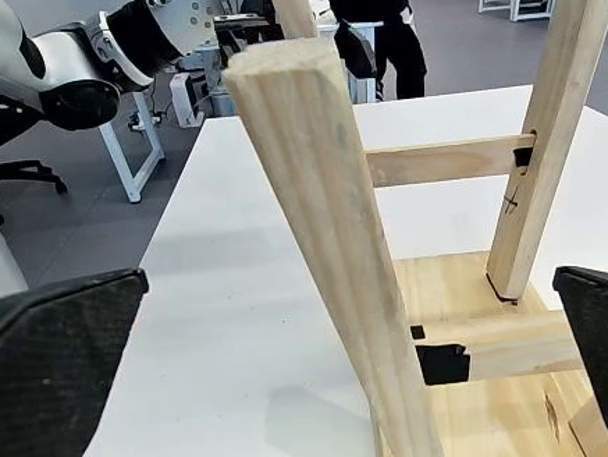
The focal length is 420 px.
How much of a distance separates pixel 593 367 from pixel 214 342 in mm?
308

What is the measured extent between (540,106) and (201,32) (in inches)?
13.04

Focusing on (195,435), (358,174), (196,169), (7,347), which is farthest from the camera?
(196,169)

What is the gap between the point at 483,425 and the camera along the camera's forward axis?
0.770 ft

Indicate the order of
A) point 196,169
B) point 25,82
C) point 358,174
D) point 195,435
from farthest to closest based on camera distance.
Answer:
point 196,169 → point 25,82 → point 195,435 → point 358,174

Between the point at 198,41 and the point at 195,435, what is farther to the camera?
the point at 198,41

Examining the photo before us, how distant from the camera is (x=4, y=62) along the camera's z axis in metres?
0.39

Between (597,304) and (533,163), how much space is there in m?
0.22

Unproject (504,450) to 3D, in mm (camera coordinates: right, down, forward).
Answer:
(112, 124, 221)

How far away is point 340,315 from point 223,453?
0.19 metres

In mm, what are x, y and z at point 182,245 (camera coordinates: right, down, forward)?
(-136, 20, 491)

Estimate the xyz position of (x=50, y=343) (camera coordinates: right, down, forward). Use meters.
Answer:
(-0.041, 0.019, 0.071)

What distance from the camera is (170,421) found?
0.953 feet

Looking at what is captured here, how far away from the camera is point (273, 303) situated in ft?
1.25

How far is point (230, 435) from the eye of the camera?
0.898 ft

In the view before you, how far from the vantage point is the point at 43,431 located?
0.225ft

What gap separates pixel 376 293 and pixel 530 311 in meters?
0.26

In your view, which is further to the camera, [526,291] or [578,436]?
[526,291]

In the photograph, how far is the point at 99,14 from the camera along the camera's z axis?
449 millimetres

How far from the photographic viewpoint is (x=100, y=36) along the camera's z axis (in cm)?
44.2

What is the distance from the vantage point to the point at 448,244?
417 millimetres

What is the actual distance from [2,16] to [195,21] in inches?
6.11

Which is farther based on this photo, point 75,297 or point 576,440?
point 576,440
